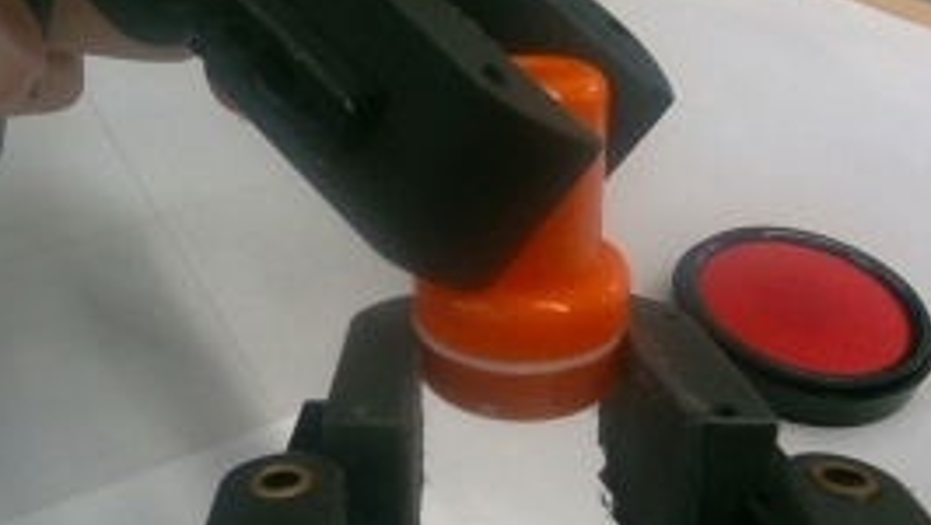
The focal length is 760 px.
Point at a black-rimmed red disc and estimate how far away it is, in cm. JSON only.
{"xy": [810, 313], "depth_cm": 20.4}
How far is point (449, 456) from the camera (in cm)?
18.0
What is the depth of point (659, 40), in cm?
36.6
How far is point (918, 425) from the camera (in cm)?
19.1
